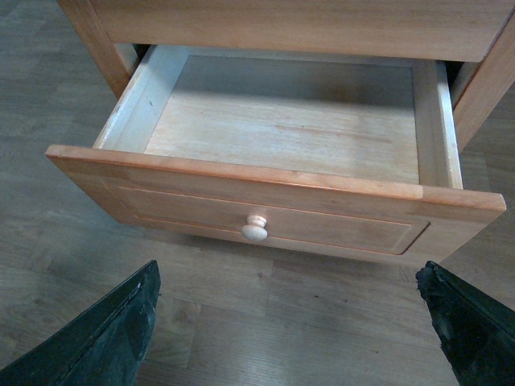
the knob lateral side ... left
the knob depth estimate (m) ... 0.30
